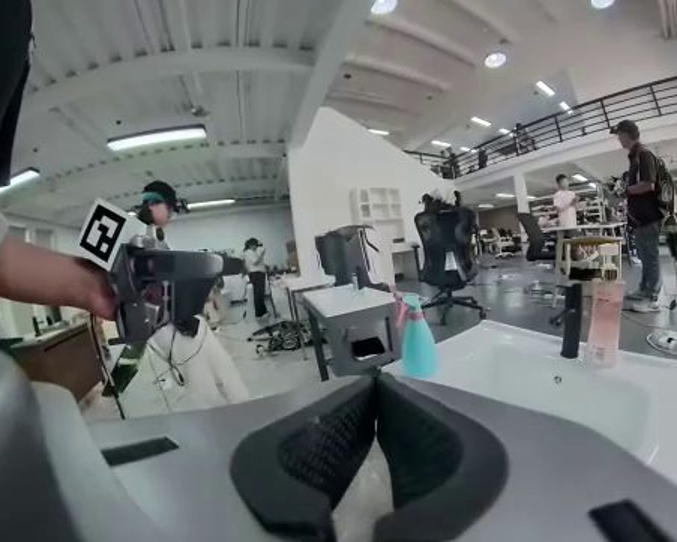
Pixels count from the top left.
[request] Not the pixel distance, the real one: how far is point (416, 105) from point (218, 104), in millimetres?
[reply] 7429 millimetres.
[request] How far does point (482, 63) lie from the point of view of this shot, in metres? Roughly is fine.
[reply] 4.56 metres.
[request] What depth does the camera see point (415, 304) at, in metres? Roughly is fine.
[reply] 0.48 metres.
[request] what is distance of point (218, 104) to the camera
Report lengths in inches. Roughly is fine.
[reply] 87 inches.
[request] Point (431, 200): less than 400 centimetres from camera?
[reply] Yes.
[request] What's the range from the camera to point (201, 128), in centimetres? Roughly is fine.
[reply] 216 centimetres.
